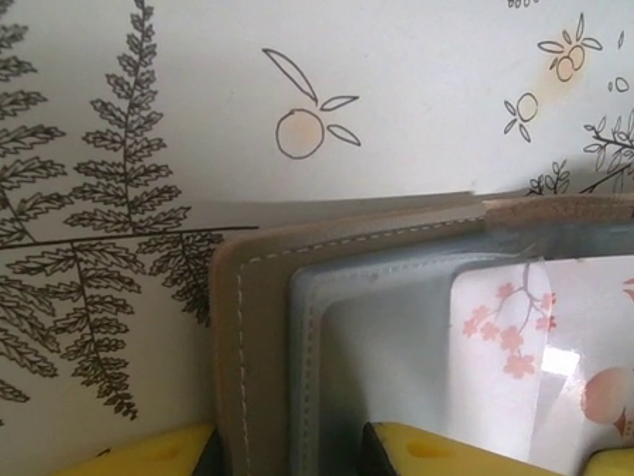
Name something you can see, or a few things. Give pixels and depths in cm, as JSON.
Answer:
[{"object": "grey-brown cover", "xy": [260, 331], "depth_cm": 8.2}]

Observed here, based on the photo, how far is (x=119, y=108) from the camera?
7.2cm

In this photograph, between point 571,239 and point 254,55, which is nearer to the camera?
point 254,55

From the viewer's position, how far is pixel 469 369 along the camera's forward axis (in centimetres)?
10.3

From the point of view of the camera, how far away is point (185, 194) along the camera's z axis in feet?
0.261

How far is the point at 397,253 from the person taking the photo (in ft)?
0.303

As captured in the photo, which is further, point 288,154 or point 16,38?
point 288,154

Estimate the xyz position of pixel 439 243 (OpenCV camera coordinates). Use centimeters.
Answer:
(2.1, 0.1, 9.7)

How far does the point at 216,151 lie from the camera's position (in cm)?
8.1

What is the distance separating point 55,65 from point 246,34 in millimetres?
27

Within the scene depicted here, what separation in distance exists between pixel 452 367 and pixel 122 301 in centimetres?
6.0

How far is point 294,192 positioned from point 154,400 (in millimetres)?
39

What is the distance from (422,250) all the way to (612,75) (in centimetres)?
6.7

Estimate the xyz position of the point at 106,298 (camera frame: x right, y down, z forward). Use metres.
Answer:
(-0.030, 0.009, 0.077)

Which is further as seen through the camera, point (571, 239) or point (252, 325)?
point (571, 239)

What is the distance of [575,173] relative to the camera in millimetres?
125

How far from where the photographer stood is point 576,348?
108 mm

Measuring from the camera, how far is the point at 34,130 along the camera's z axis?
6.7cm
